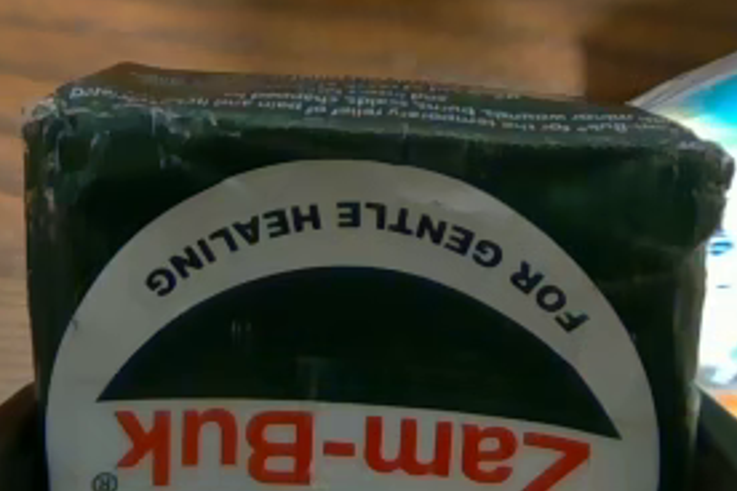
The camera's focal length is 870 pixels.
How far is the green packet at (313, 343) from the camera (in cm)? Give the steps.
True size ≈ 6.0 cm
Opposite edges: (33, 328), (691, 364)
Size in the image = √((691 − 33)² + (364 − 328)²) = 659 px
Distance = focal length × true size ÷ size in the image = 870 × 6.0 ÷ 659 = 7.9 cm
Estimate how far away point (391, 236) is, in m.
0.076
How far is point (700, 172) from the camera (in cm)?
7.7
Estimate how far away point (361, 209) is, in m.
0.076
